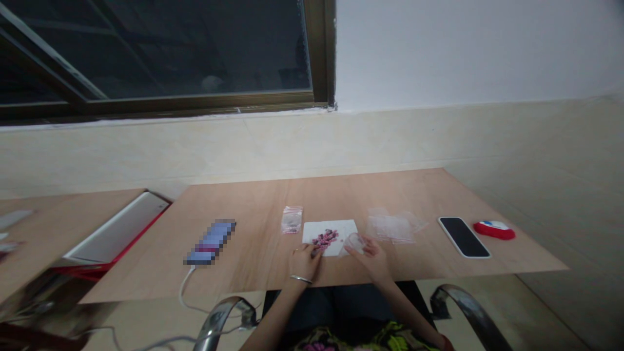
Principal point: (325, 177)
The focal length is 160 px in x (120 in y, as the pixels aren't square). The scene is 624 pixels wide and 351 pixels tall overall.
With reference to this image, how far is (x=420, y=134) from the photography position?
23.40 inches

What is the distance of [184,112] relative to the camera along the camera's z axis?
49.4cm

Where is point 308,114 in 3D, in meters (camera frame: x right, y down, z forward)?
(-0.055, -0.274, 0.516)

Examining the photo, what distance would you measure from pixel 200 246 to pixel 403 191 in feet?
2.44

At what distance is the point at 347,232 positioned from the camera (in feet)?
1.67

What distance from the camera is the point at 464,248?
1.446ft

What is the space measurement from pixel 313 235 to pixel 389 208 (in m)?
0.29

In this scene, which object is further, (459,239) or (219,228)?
(219,228)

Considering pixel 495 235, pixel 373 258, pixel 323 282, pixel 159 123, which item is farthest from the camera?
pixel 159 123

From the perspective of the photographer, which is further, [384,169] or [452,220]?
[384,169]

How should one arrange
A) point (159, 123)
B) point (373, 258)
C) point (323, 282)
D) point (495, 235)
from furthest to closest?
point (159, 123) > point (495, 235) > point (323, 282) > point (373, 258)

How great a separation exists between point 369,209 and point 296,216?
0.27 metres

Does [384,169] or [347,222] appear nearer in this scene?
[347,222]

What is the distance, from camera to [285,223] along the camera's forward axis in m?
0.55

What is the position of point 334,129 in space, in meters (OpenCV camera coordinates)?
(0.034, -0.227, 0.560)

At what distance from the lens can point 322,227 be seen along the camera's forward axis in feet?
1.74

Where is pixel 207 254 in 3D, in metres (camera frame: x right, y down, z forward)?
(-0.347, 0.299, 0.468)

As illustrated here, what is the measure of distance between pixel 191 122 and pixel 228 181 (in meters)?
0.34

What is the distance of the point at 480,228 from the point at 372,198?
1.071 feet

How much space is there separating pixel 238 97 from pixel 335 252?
666mm

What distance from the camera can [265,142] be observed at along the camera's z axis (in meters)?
0.58

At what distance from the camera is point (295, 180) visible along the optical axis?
767mm

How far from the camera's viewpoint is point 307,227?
1.748 feet
